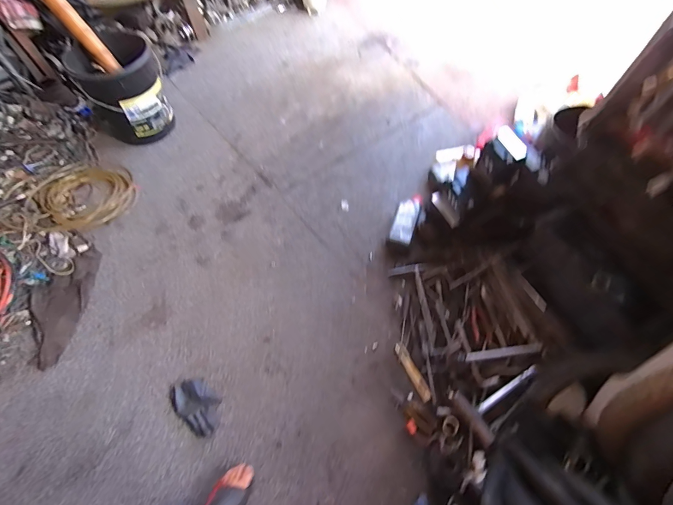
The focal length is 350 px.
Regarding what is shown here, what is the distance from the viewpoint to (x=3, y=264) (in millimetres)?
1136

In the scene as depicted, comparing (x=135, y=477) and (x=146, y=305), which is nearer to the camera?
(x=135, y=477)

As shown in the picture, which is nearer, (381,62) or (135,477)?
(135,477)

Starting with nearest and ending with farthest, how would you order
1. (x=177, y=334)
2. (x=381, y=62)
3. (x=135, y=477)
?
1. (x=135, y=477)
2. (x=177, y=334)
3. (x=381, y=62)

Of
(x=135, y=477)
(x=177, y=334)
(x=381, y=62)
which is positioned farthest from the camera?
(x=381, y=62)

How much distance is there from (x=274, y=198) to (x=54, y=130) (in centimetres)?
101.6

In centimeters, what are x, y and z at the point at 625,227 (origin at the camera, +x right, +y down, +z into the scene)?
(73.1, -6.2, 87.8)

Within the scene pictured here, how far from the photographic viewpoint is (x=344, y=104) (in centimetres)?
171.9

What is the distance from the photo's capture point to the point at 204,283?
120.2 cm

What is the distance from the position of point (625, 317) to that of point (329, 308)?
2.678 feet

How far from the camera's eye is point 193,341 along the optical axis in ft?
3.64

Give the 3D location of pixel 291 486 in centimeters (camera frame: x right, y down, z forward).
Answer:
(-12.0, 62.7, 93.3)

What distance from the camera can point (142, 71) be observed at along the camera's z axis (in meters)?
1.32

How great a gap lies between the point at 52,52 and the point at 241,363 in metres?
1.64

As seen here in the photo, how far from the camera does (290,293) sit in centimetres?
118.5

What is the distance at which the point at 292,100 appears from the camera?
1.71 metres

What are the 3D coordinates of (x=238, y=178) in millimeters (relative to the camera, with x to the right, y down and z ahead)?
(-411, -311, 1457)

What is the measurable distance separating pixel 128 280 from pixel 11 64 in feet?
3.59

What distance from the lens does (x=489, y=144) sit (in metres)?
1.04

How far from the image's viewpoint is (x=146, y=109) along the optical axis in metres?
1.39

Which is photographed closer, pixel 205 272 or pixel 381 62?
pixel 205 272

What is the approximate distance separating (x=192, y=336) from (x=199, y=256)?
292mm

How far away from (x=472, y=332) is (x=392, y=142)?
92.0 cm
